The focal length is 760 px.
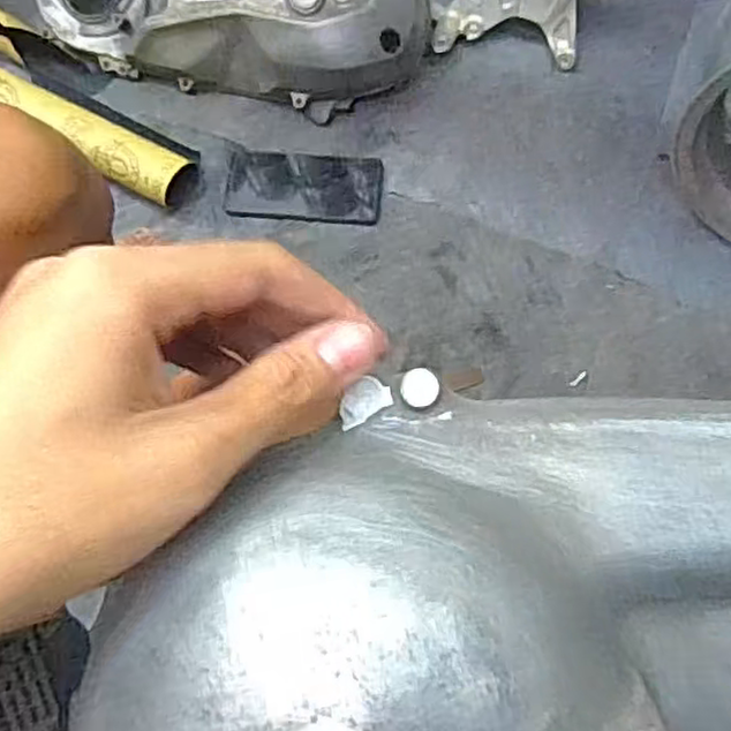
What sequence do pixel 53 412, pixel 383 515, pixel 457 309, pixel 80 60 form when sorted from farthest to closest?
1. pixel 80 60
2. pixel 457 309
3. pixel 383 515
4. pixel 53 412

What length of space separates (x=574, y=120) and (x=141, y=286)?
0.762m

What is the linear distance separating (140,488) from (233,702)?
0.055 m

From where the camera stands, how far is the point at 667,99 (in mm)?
845

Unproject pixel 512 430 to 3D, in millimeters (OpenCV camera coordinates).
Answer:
(44, 19, 225)

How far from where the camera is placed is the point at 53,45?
2.841 feet

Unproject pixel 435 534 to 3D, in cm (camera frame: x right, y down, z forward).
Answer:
(1.8, 4.3, 19.4)

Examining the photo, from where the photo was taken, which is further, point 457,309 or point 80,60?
point 80,60

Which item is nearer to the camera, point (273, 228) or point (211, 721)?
point (211, 721)

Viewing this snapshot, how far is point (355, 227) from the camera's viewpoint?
32.13 inches

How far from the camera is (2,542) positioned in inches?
6.48

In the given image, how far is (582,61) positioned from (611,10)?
0.229 feet

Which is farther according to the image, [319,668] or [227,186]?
[227,186]

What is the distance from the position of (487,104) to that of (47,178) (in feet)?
2.025

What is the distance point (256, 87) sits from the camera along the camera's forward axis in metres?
0.835

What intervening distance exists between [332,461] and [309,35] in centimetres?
67.5

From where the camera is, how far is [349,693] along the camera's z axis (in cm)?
17.6

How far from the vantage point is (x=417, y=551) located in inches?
7.46

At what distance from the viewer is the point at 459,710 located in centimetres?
17.4

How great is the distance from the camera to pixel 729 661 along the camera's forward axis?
0.217 metres

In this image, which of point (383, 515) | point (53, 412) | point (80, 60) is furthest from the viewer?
point (80, 60)

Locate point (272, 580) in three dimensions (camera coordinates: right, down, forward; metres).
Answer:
(-0.023, 0.053, 0.187)

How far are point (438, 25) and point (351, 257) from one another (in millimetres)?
289
